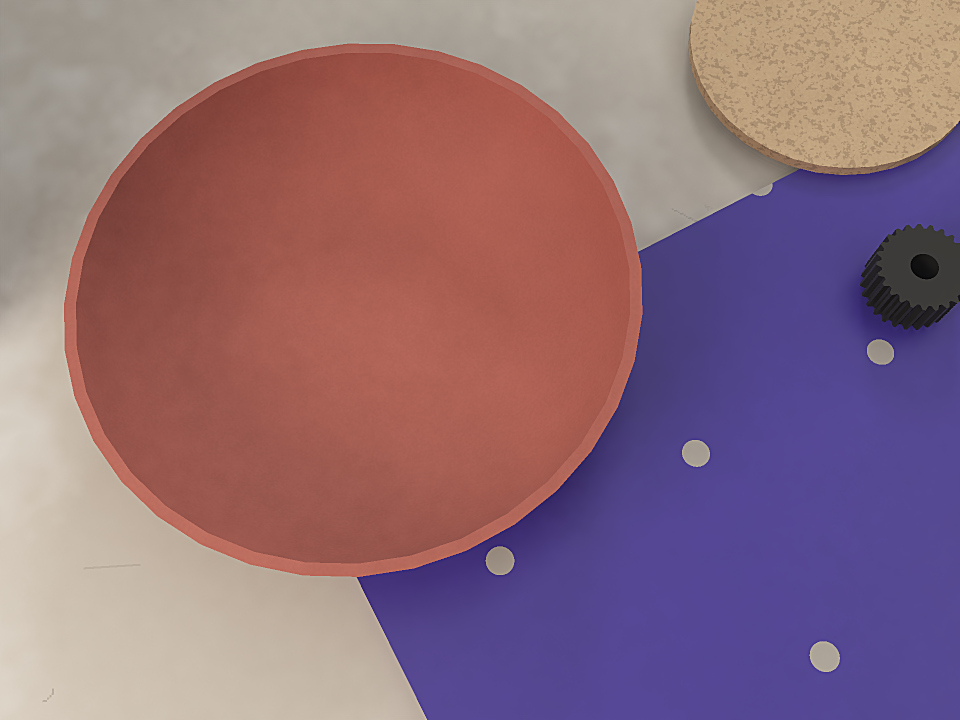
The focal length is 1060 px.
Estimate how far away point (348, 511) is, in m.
0.270
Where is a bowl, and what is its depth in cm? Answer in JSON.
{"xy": [353, 310], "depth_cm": 29.7}
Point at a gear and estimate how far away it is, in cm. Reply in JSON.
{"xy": [913, 277], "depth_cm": 28.5}
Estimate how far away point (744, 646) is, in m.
0.267
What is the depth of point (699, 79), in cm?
32.0
